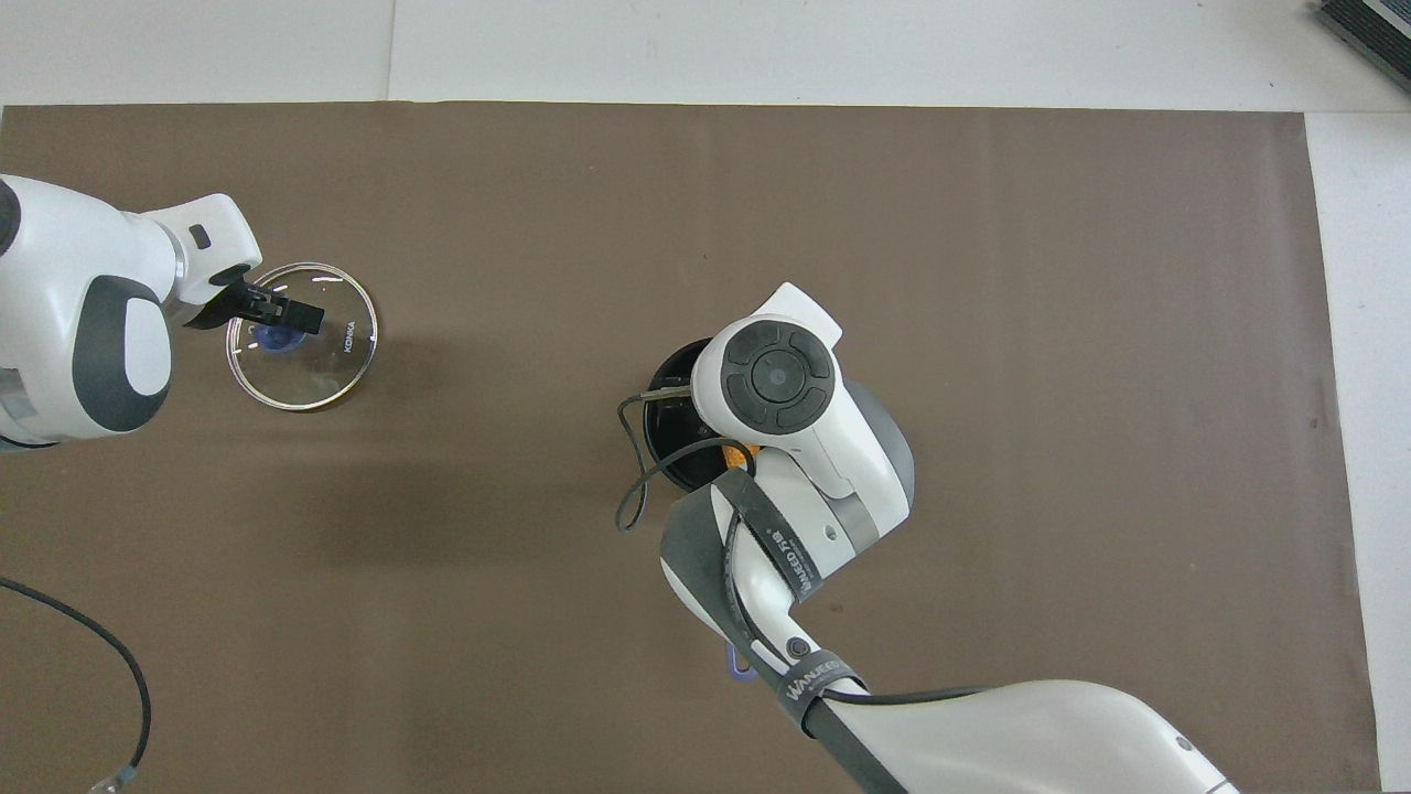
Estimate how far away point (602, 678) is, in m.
0.834
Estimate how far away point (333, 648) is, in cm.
82.4
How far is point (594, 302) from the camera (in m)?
0.894
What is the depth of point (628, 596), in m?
0.850
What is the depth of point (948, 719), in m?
0.389
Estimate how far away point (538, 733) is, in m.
0.824
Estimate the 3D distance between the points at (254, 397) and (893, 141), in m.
0.816
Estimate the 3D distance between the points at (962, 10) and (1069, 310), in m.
0.410
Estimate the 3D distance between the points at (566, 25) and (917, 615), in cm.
83.1
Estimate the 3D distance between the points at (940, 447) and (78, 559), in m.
0.985
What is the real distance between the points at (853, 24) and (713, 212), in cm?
30.7
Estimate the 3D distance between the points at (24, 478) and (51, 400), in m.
0.497
